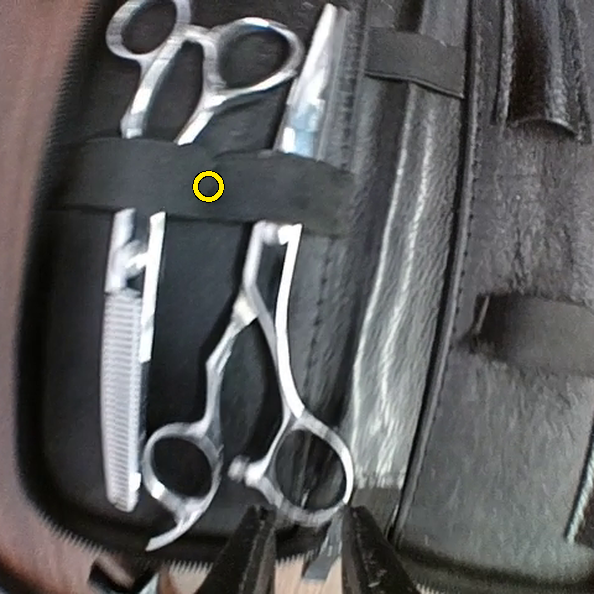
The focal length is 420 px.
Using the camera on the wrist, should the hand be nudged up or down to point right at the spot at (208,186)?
up
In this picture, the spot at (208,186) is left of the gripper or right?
left
